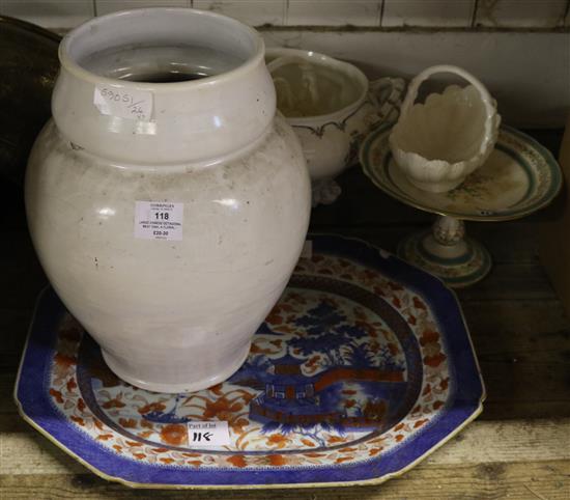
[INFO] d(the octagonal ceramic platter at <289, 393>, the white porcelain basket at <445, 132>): 0.36 m
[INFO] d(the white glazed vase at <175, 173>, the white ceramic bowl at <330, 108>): 0.43 m
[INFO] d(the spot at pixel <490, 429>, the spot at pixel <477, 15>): 0.50 m
